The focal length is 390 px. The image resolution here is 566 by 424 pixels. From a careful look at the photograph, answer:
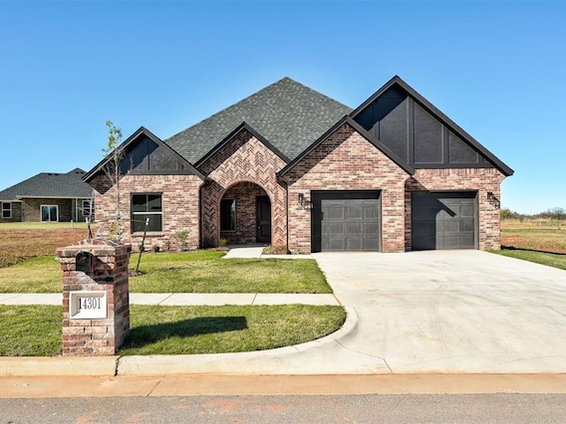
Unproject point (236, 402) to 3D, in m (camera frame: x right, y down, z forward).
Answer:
(-0.47, 1.95, 4.03)

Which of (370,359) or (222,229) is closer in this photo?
(370,359)

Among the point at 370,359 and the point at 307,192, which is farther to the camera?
the point at 307,192

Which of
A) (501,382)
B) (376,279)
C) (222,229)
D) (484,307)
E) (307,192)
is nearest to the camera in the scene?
(501,382)

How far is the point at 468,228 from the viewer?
59.2 ft

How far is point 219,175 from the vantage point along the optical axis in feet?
60.8

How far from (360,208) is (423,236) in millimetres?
3425

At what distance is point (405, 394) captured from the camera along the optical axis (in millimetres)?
4248

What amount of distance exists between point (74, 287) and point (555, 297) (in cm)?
913

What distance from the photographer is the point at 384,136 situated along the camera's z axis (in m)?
18.0

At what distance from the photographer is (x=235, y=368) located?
4.84 meters

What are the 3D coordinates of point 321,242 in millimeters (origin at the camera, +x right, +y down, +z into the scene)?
(1649, 1304, 16971)

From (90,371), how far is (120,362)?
360mm

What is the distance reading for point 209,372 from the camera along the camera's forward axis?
15.7 feet

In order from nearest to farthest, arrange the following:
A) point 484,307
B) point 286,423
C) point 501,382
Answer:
point 286,423
point 501,382
point 484,307

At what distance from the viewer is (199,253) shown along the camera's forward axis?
16.5 m

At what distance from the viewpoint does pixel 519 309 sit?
7428 mm

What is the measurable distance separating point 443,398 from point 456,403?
5.5 inches

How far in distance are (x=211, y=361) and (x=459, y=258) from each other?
12.6 m

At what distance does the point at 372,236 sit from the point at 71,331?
13.6m

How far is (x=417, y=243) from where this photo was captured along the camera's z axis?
17.9 meters

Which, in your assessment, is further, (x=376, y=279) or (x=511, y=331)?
(x=376, y=279)

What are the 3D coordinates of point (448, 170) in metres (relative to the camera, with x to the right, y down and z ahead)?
(7.45, -1.86, 17.78)
